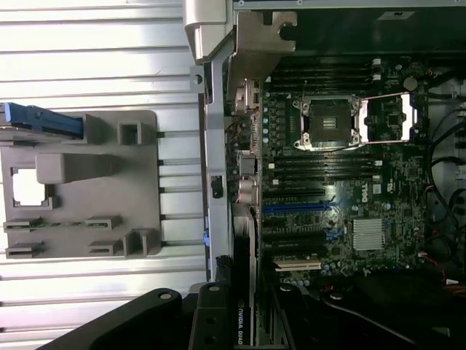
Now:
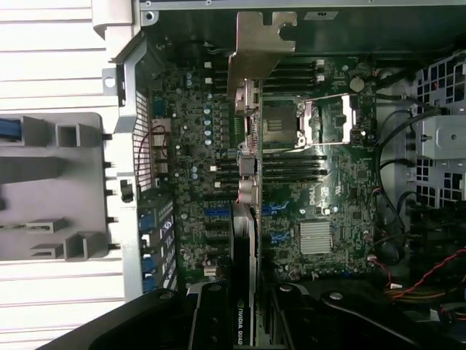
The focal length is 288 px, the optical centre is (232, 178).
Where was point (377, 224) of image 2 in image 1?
[429, 221]
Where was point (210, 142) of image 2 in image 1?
[267, 140]
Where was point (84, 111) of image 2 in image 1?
[139, 109]
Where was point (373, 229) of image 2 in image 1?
[424, 226]
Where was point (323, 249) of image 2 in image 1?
[375, 246]
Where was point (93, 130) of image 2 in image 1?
[149, 128]
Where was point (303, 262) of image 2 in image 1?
[355, 259]
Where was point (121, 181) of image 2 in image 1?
[212, 177]
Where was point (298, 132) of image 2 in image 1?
[353, 130]
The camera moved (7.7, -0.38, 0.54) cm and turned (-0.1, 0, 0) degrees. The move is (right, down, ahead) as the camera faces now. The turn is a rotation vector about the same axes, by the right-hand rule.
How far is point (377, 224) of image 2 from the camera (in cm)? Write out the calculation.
Match in image 1: (429, 221)
Lens distortion: small
Corrected for the turn = (429, 221) rotated by (0.1, 0, 0) degrees = (429, 220)
Disparity in x = 429 − 377 = 52 px
Pixels from centre = 429 − 232 = 197 px
Depth = (focal length × move right − pixels from centre × move ahead) / disparity = (288 × 7.7 − 197 × 0.54) / 52 = (2217.6 − 106.38) / 52 = 2111.22 / 52 = 40.6 cm
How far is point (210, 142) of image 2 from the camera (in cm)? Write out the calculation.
Match in image 1: (267, 140)
Lens distortion: small
Corrected for the turn = (267, 140) rotated by (0.1, 0, 0) degrees = (267, 139)
Disparity in x = 267 − 210 = 57 px
Pixels from centre = 267 − 232 = 35 px
Depth = (focal length × move right − pixels from centre × move ahead) / disparity = (288 × 7.7 − 35 × 0.54) / 57 = (2217.6 − 18.9) / 57 = 2198.7 / 57 = 38.6 cm
